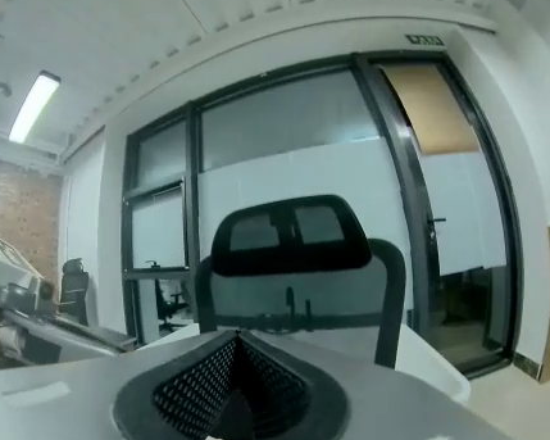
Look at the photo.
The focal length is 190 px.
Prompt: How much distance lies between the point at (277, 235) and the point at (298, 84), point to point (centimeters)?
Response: 172.7 centimeters or so.

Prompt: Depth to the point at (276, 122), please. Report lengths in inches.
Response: 62.4 inches from the camera.

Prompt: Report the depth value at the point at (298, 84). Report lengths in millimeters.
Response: Roughly 1613 millimeters.

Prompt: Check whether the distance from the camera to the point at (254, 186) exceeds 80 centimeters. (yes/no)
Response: Yes.

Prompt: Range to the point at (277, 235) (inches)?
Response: Around 18.3 inches.

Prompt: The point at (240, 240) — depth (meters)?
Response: 0.462 meters, roughly.

